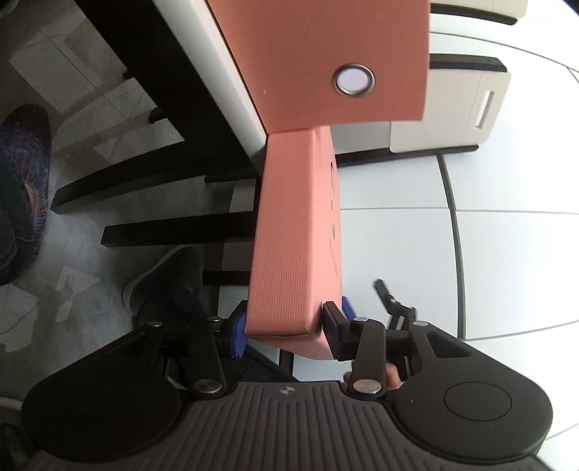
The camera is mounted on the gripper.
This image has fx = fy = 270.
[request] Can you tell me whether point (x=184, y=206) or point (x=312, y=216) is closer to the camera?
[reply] Point (x=312, y=216).
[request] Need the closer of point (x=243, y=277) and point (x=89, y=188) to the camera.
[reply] Point (x=89, y=188).
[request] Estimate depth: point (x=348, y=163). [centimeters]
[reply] 74.7 centimeters.
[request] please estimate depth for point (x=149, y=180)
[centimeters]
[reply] 27.4 centimeters.
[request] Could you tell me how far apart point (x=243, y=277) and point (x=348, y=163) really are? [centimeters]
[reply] 43.9 centimeters.
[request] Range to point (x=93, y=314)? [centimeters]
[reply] 42.5 centimeters.
